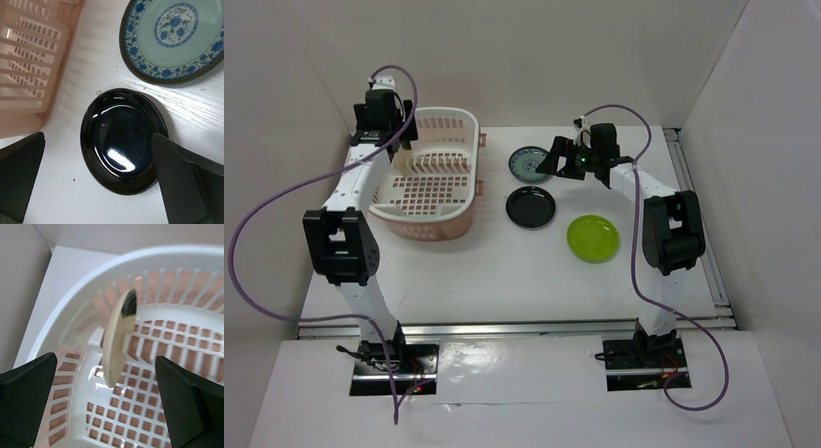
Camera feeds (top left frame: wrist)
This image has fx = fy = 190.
From the end effector fingertips to the blue-patterned plate @ (185, 35) it is 170 mm.
The straight-line distance between the gripper tips and the black plate @ (123, 140) is 129 mm.
